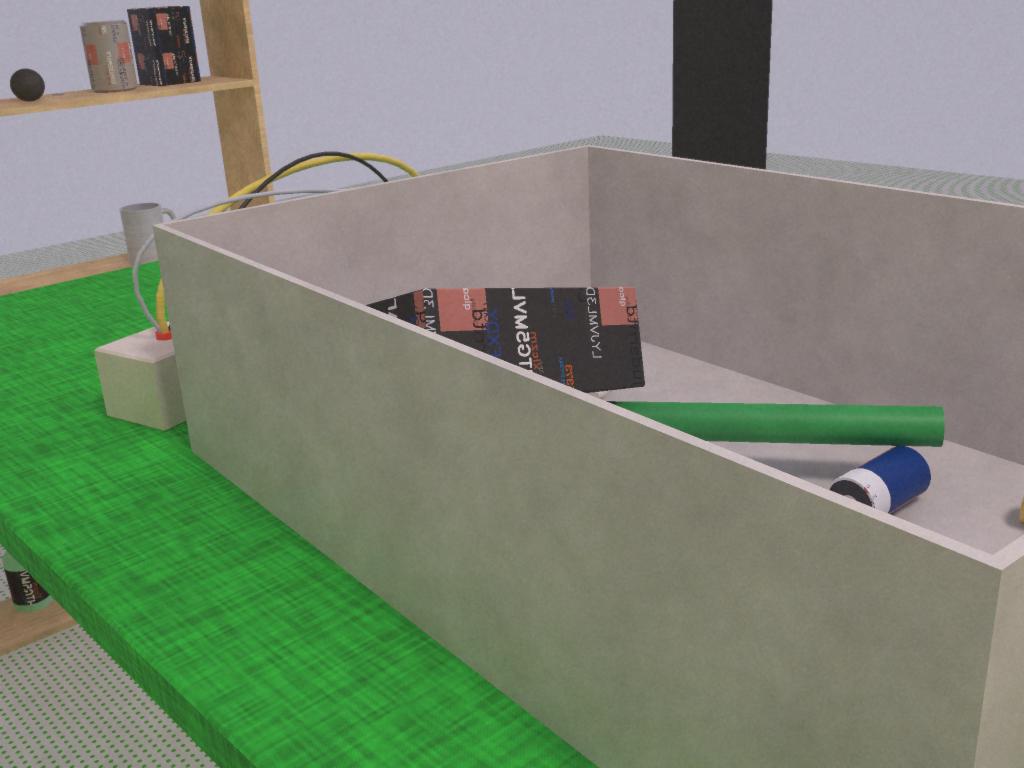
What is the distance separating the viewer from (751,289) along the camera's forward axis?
833 millimetres

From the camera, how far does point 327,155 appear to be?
3.103 feet

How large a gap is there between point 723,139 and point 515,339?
2.490 meters

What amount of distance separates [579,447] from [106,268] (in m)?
1.622

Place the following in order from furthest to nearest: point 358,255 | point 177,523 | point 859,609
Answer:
point 358,255, point 177,523, point 859,609

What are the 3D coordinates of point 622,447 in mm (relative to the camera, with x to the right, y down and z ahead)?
(40, 23, 385)

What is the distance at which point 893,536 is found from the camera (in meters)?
0.300

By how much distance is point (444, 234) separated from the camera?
0.866 meters

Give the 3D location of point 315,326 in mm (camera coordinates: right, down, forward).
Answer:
(-104, -30, 560)

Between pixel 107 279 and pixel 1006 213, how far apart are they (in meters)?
0.985

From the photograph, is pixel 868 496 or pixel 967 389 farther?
pixel 967 389

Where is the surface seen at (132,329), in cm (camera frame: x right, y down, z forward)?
(-38.2, -5.5, 106.4)

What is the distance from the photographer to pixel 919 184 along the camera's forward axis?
4973 millimetres

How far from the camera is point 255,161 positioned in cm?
192.2

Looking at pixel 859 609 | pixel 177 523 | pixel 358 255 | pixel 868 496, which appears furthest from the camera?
pixel 358 255

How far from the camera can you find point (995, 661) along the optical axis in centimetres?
28.9

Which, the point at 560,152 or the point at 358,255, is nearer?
the point at 358,255

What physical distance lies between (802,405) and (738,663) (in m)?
0.328

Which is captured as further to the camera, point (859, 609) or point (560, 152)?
point (560, 152)

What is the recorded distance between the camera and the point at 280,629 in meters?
0.563

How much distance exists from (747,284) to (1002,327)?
0.682 feet

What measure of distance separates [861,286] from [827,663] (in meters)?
0.472

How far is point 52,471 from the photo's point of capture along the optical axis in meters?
0.760
